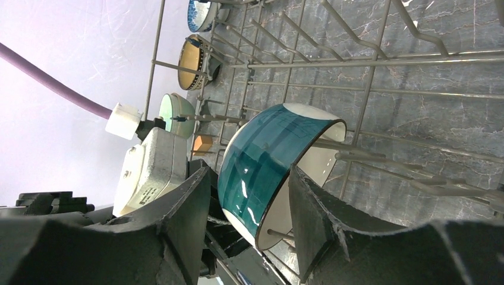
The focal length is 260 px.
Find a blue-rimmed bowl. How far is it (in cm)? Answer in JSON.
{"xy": [270, 145], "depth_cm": 14.9}
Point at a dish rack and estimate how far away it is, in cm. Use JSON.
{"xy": [380, 63], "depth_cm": 25.0}
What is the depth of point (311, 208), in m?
0.09
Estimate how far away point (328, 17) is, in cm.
30.3
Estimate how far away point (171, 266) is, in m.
0.07
